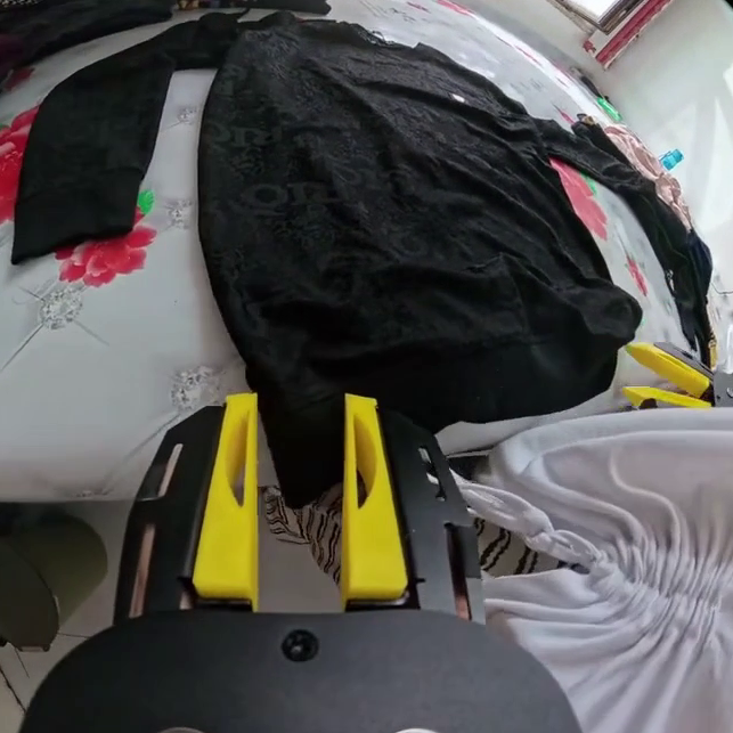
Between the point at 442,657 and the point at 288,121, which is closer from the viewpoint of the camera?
the point at 442,657

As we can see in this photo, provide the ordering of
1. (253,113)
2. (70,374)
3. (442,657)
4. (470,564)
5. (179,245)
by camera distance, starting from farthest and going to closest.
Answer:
1. (253,113)
2. (179,245)
3. (70,374)
4. (470,564)
5. (442,657)

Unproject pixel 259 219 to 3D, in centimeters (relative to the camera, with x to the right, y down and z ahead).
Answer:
(-7.0, -10.3, 20.0)

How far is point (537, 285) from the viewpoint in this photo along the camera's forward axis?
264 millimetres

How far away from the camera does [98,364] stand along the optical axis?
13.7 cm

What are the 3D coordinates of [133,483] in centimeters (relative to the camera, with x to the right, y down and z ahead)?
(-13.0, 6.6, 14.1)

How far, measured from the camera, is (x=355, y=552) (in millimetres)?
64

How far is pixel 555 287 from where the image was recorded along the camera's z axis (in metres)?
0.293

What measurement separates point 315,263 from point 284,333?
0.056 m

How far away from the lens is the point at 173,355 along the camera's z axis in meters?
0.156

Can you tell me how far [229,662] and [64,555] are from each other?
0.812 metres

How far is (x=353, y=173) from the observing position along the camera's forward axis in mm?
247

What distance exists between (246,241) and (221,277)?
0.034 meters

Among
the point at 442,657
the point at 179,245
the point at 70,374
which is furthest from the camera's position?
the point at 179,245

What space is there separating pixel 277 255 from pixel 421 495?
171mm

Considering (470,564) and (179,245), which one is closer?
(470,564)

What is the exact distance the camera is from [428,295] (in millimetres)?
226

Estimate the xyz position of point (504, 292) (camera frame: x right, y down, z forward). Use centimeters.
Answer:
(11.4, -6.1, 25.2)

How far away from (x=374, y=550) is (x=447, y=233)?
25.9cm

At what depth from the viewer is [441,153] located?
301mm

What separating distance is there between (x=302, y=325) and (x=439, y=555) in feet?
0.486

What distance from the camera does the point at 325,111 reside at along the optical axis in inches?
10.33

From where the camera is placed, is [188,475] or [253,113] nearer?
[188,475]
